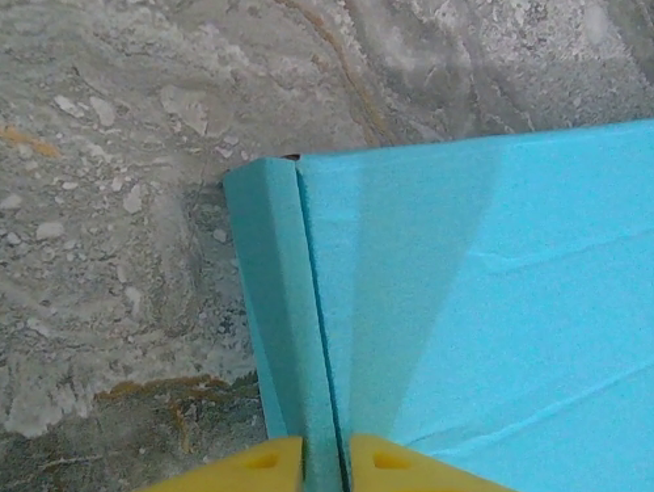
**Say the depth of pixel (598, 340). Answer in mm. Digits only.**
124

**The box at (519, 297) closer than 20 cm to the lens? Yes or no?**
yes

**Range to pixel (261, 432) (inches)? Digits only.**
4.4

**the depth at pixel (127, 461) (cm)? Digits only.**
9.8

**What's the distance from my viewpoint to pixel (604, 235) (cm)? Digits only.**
12.3

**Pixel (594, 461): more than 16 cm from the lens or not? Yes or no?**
no

